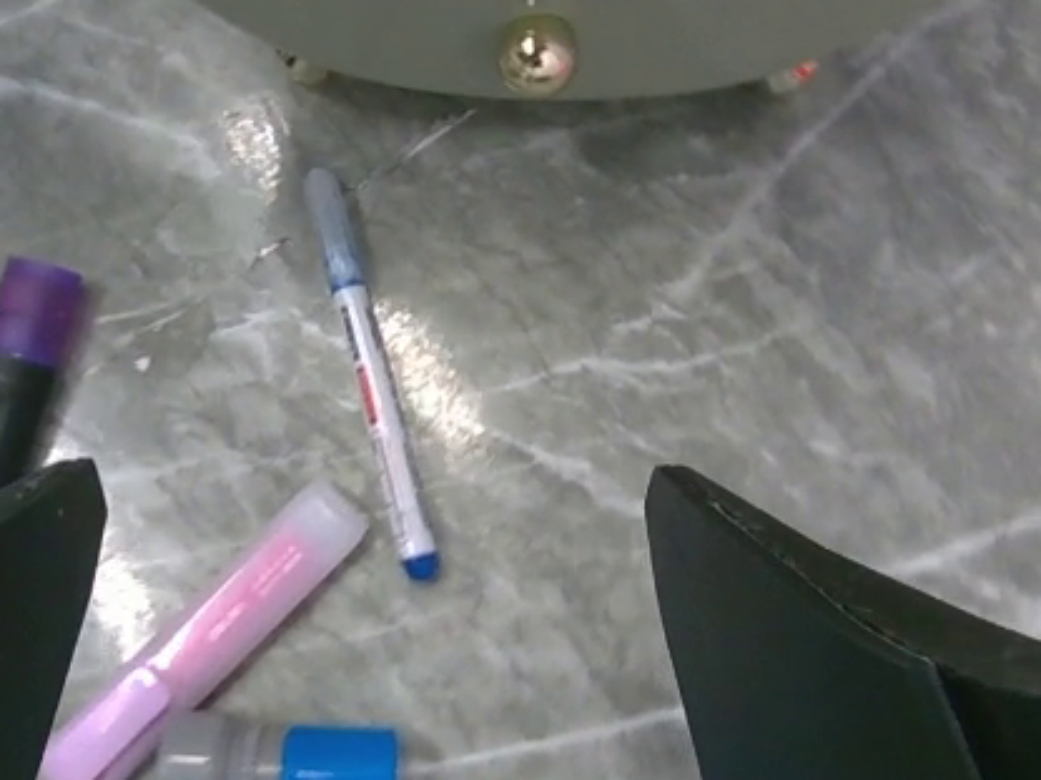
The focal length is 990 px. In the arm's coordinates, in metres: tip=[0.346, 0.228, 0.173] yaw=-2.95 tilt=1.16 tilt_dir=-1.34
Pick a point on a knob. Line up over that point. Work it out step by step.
Knob: pixel (538, 53)
Spot straight below the gripper: (438, 568)
Error right in the image ≈ 0.033 m
Error up in the image ≈ 0.131 m
Image right, in the arm's axes = (cos(yaw), sin(yaw)) = (cos(-2.95), sin(-2.95)) = (-0.982, -0.190)
Image up, in the arm's axes = (-sin(yaw), cos(yaw)) = (0.190, -0.982)
Move = error right × image right + error up × image up = 0.033 × (-0.982, -0.190) + 0.131 × (0.190, -0.982) = (-0.008, -0.135) m
Goal = tip + move = (0.346, 0.228) + (-0.008, -0.135) = (0.338, 0.093) m
Distance to move = √((-0.008)² + (-0.135)²) = 0.135 m
Lined up to begin with (within 0.02 m)? 0.135 ≥ 0.02, so no
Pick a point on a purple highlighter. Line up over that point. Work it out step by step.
Purple highlighter: pixel (36, 317)
Spot straight below the gripper: (438, 568)
Error right in the image ≈ -0.127 m
Error up in the image ≈ 0.079 m
Image right, in the arm's axes = (cos(yaw), sin(yaw)) = (cos(-2.95), sin(-2.95)) = (-0.982, -0.190)
Image up, in the arm's axes = (-sin(yaw), cos(yaw)) = (0.190, -0.982)
Move = error right × image right + error up × image up = -0.127 × (-0.982, -0.190) + 0.079 × (0.190, -0.982) = (0.140, -0.053) m
Goal = tip + move = (0.346, 0.228) + (0.140, -0.053) = (0.486, 0.175) m
Distance to move = √(0.140² + (-0.053)²) = 0.150 m
Lined up to begin with (within 0.02 m)? 0.150 ≥ 0.02, so no
